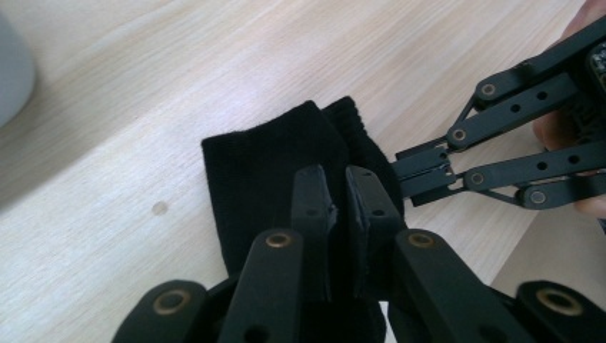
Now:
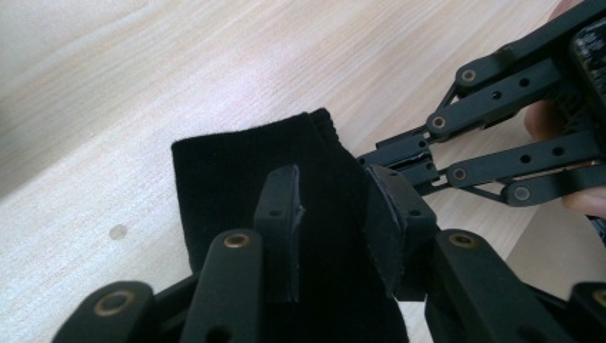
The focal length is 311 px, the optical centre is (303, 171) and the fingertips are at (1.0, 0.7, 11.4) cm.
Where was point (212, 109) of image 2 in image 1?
[245, 95]
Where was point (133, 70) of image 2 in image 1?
[172, 57]
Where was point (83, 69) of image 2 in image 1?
[127, 54]
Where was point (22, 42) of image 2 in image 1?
[70, 28]
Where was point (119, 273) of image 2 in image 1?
[161, 246]
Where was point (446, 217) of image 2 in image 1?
[464, 219]
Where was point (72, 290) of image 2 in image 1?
[120, 260]
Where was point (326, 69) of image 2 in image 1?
[351, 60]
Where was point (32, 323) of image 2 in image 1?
[85, 288]
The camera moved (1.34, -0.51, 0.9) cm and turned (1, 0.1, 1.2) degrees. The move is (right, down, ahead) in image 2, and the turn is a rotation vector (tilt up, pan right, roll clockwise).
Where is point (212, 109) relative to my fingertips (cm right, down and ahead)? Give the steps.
In image 1: (245, 95)
Lens distortion: small
Corrected for the turn = (245, 95) rotated by (-1, -0.1, -1.2) degrees = (243, 102)
Shift in x = 243 − 212 = 31 px
Pixels from centre = 243 − 303 = -60 px
Depth = (focal length × move right − pixels from centre × move ahead) / shift = (311 × 1.34 − (-60) × 0.9) / 31 = (416.74 − (-54)) / 31 = 470.74 / 31 = 15.2 cm
Right of the camera = (x − centre x) × depth / focal length = (212 − 303) × 15.2 / 311 = -4.4 cm
Down from the camera = (y − centre y) × depth / focal length = (109 − 171) × 15.2 / 311 = -3.0 cm
From the fingertips = (right, down, depth) − fingertips = (-4.4, -3.0, 15.2) − (1.0, 0.7, 11.4) = (-5.4, -3.7, 3.8) cm
Between the fingers? no
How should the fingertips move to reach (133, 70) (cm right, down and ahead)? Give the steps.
In image 1: (172, 57)
Lens distortion: small
Corrected for the turn = (172, 57) rotated by (-1, -0.1, -1.2) degrees = (170, 66)
Shift in x = 170 − 133 = 37 px
Pixels from centre = 170 − 303 = -133 px
Depth = (focal length × move right − pixels from centre × move ahead) / shift = (311 × 1.34 − (-133) × 0.9) / 37 = (416.74 − (-119.7)) / 37 = 536.44 / 37 = 14.5 cm
Right of the camera = (x − centre x) × depth / focal length = (133 − 303) × 14.5 / 311 = -7.9 cm
Down from the camera = (y − centre y) × depth / focal length = (70 − 171) × 14.5 / 311 = -4.7 cm
From the fingertips = (right, down, depth) − fingertips = (-7.9, -4.7, 14.5) − (1.0, 0.7, 11.4) = (-8.9, -5.4, 3.1) cm
Between the fingers? no
